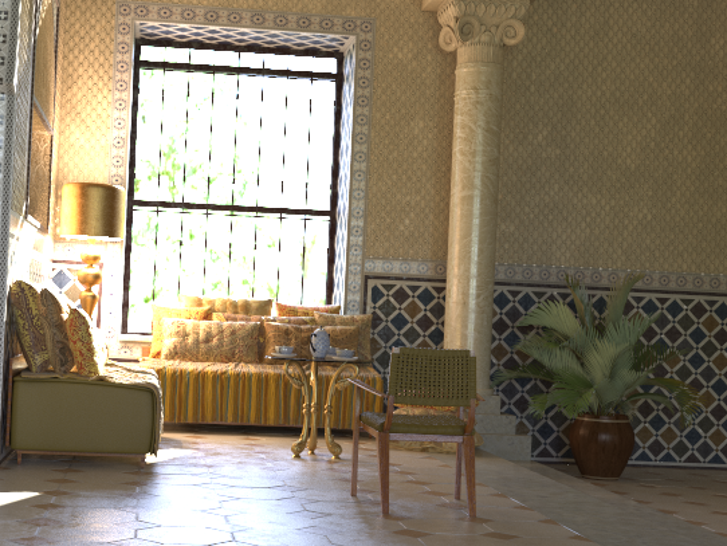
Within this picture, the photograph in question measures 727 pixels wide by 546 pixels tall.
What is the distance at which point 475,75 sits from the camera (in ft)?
47.7

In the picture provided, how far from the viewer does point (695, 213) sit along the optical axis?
52.4 feet

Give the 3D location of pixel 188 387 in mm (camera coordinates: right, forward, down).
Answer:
(-1993, 13384, 1299)

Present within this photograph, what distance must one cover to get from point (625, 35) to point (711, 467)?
18.8 ft

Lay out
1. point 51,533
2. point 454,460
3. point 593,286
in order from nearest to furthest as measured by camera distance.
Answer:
point 51,533 < point 454,460 < point 593,286

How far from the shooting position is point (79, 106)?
14.6 meters

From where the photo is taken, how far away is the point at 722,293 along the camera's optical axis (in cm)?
1599

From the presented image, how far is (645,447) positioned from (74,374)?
27.8ft

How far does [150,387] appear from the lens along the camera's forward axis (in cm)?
1006

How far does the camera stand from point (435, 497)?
952 centimetres

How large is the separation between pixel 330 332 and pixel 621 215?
4256 mm

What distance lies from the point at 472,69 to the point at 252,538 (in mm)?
8562

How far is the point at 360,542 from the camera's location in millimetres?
7393

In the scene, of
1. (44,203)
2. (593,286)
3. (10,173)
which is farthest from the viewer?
(593,286)

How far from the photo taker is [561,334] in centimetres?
1479

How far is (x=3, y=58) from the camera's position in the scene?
373 inches

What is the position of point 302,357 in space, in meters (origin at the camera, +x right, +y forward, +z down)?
(-0.61, 11.74, 0.84)

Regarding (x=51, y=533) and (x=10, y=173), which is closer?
(x=51, y=533)

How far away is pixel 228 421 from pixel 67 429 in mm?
3650

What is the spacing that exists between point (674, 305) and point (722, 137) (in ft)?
7.49

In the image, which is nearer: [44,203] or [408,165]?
[44,203]

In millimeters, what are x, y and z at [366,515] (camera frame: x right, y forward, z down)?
(21, 8412, 1722)

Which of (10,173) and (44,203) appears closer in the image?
(10,173)
